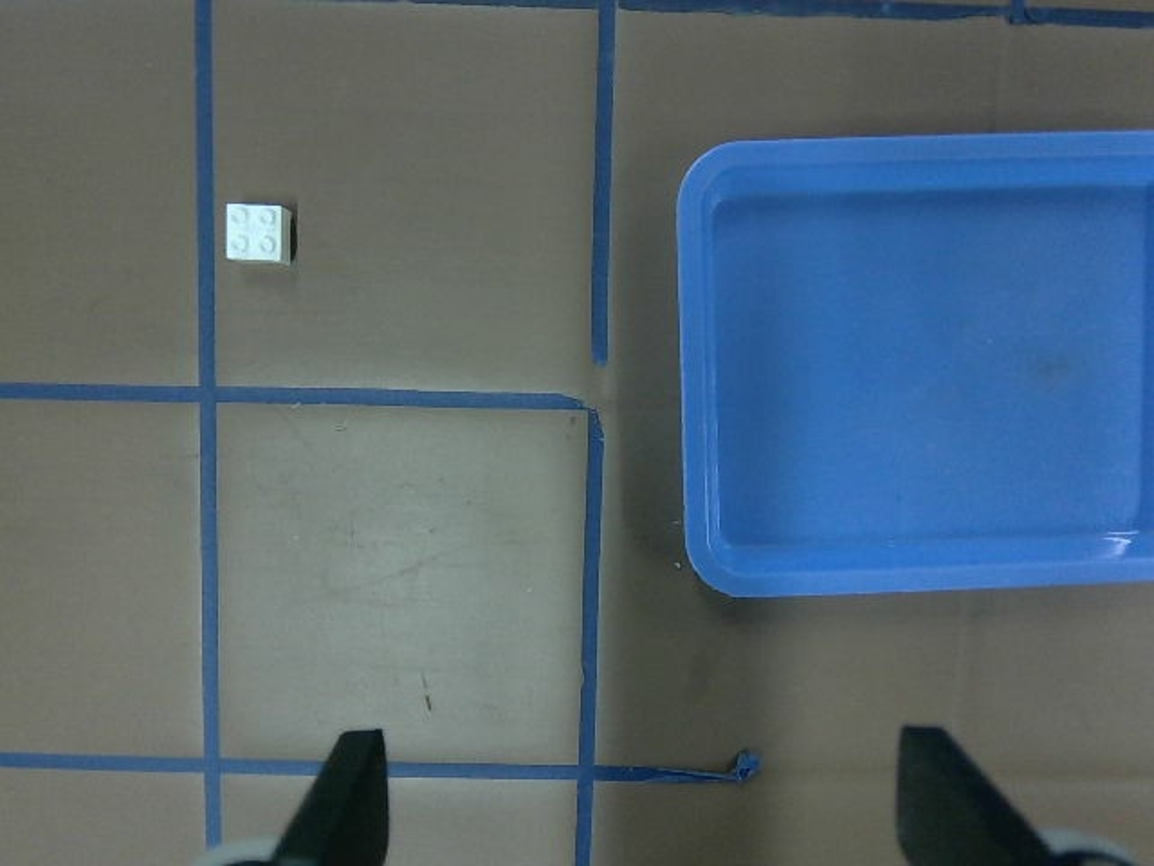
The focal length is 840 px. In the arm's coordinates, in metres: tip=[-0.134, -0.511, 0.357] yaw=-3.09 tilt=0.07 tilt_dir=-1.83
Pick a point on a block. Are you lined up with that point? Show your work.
Block: at (262, 233)
Where the gripper would land: (594, 500)
Gap right in the picture ~ -0.194 m
Gap up in the picture ~ 0.166 m
Picture right, in the arm's axes = (cos(yaw), sin(yaw)) = (cos(-3.09), sin(-3.09)) = (-0.999, -0.052)
Picture up, in the arm's axes = (-sin(yaw), cos(yaw)) = (0.052, -0.999)
Move = gap right * picture right + gap up * picture up = -0.194 * (-0.999, -0.052) + 0.166 * (0.052, -0.999) = (0.202, -0.156) m
Target = tip + move = (-0.134, -0.511) + (0.202, -0.156) = (0.068, -0.667) m
Distance to move = sqrt(0.202**2 + (-0.156)**2) = 0.255 m
Lined up (within 0.02 m)? 0.255 >= 0.02, so no
